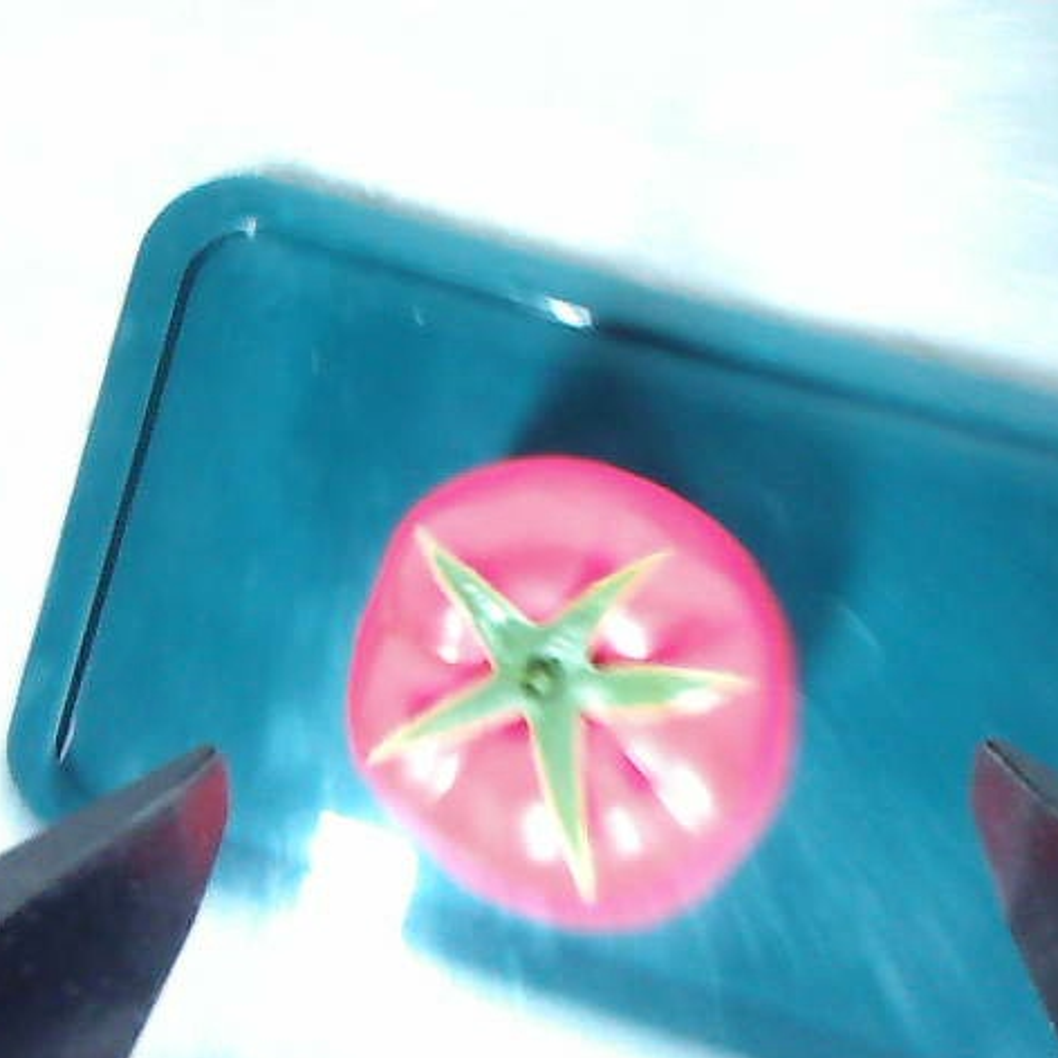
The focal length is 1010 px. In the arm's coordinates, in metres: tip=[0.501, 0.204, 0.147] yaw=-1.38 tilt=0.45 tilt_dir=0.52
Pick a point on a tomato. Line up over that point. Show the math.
Tomato: pixel (572, 693)
Going straight down, the gripper lands at: (634, 740)
Error right in the picture: about -0.010 m
Error up in the picture: about 0.007 m
Picture right, in the arm's axes = (cos(yaw), sin(yaw)) = (cos(-1.38), sin(-1.38)) = (0.190, -0.982)
Picture up, in the arm's axes = (-sin(yaw), cos(yaw)) = (0.982, 0.190)
Move = error right * picture right + error up * picture up = -0.010 * (0.190, -0.982) + 0.007 * (0.982, 0.190) = (0.005, 0.011) m
New position = tip + move = (0.501, 0.204) + (0.005, 0.011) = (0.506, 0.215) m
Distance to move = sqrt(0.005^2 + 0.011^2) = 0.012 m
Lined up before moving (within 0.02 m)? 0.012 < 0.02, so yes
